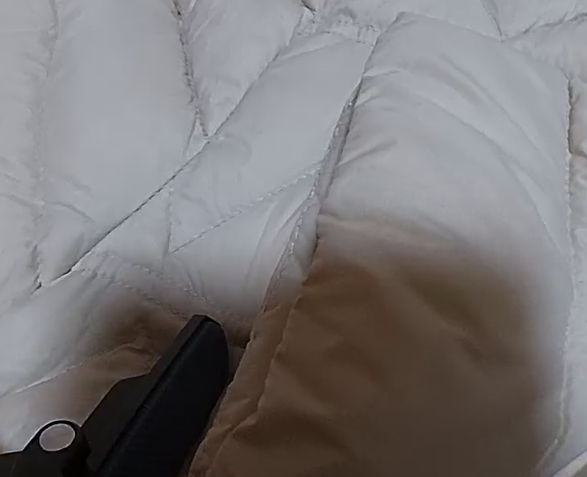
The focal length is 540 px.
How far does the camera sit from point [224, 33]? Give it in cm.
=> About 14.3 cm
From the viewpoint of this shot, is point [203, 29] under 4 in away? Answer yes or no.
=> No
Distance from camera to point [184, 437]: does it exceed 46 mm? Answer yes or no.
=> Yes
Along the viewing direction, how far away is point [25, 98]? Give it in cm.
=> About 13.3 cm
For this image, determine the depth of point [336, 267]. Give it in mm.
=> About 88 mm
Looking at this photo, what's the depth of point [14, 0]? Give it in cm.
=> About 14.7 cm
